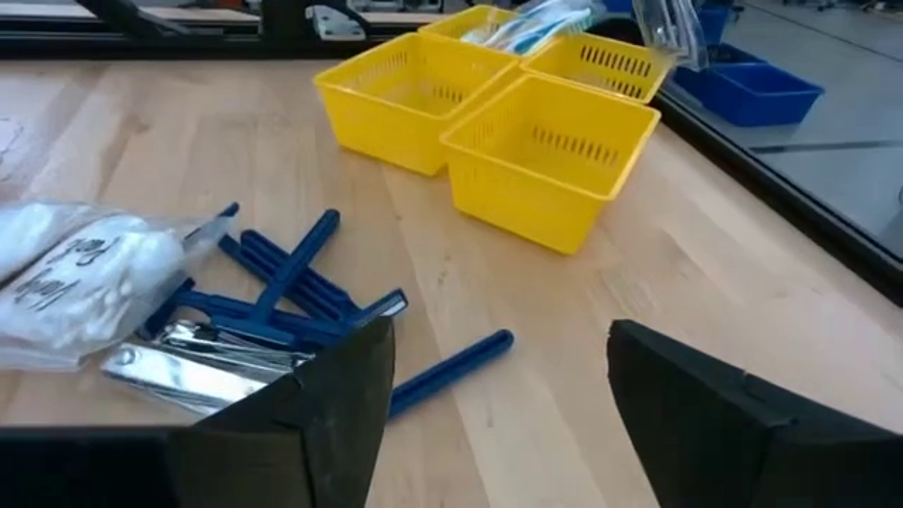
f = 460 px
From the camera, how far is the silvery packet @ column 179, row 361?
a) 20.7 cm b) 41.0 cm
=> a)
Teleop check: in the wrist view, should I jog up or down to line up with the silvery packet @ column 179, row 361, and how far?
a) 6.3 cm up b) 6.3 cm down
=> b)
Would you say the silvery packet @ column 179, row 361 is left or right of the gripper?
a) right b) left
=> b)
